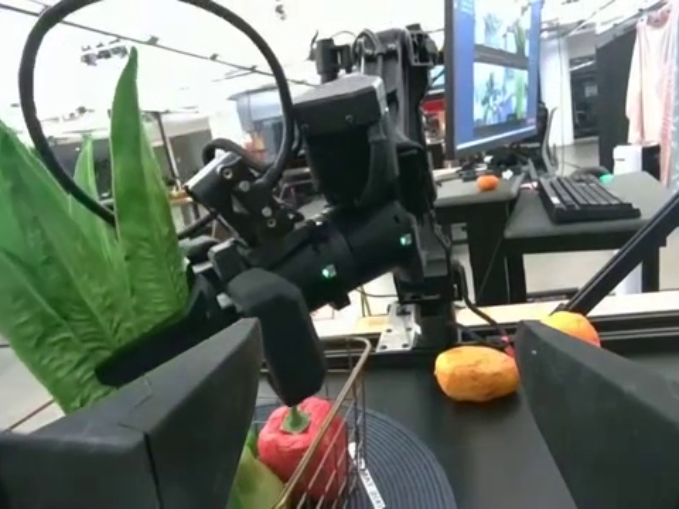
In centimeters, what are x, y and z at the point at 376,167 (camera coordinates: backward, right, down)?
(-27.6, 2.3, -5.2)

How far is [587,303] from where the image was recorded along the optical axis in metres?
0.548

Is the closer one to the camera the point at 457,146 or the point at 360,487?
the point at 360,487

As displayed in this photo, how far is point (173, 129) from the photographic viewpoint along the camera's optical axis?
4636mm

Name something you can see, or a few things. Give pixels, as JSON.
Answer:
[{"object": "basket", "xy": [352, 382]}]

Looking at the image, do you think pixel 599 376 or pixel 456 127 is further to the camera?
pixel 456 127

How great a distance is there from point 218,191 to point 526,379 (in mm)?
192

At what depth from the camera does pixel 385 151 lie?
0.909 feet

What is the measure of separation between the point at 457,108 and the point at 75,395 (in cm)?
81.0

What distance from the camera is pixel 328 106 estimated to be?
0.257 metres

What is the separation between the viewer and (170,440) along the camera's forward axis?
6.3 centimetres

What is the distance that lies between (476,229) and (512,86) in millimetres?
416

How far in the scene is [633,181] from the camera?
1113mm

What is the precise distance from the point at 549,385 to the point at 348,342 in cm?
57.8

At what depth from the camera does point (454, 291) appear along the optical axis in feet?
1.922

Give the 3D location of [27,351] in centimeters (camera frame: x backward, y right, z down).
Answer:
(-22.1, -15.0, 4.7)

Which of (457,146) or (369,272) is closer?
(369,272)

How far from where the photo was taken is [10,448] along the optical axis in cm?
3.7
